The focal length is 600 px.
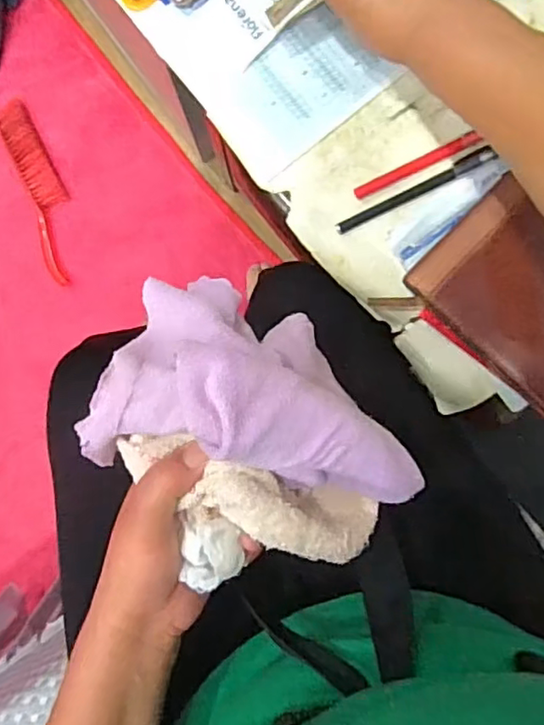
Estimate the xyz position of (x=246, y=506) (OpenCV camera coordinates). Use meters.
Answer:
(-0.014, 0.071, 0.316)

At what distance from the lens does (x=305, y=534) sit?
0.332m

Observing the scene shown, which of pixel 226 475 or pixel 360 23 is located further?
pixel 360 23

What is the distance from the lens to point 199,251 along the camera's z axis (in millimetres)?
1057

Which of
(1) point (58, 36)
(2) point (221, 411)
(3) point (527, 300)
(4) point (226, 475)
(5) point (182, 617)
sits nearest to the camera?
(2) point (221, 411)

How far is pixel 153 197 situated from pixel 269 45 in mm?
647

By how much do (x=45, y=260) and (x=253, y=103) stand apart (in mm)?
706

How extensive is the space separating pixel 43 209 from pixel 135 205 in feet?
0.546

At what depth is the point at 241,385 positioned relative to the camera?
0.291 meters

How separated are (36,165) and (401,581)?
96.3cm

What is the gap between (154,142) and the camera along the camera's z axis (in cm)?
105.1

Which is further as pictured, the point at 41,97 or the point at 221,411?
the point at 41,97

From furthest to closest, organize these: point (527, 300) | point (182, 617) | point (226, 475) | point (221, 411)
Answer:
1. point (527, 300)
2. point (182, 617)
3. point (226, 475)
4. point (221, 411)

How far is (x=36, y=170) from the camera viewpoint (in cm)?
103.5

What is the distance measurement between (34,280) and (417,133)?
793mm

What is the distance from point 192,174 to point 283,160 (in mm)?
635

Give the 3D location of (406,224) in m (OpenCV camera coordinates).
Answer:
(0.103, -0.107, 0.459)

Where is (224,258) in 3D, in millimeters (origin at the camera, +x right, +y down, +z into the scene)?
(-85, -188, 1048)

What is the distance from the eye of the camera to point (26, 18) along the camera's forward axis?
3.388 ft

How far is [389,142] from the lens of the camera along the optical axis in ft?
1.512

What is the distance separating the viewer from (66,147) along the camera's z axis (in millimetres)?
1047

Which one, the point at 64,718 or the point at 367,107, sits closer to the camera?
the point at 64,718

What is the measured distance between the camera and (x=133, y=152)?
3.463ft
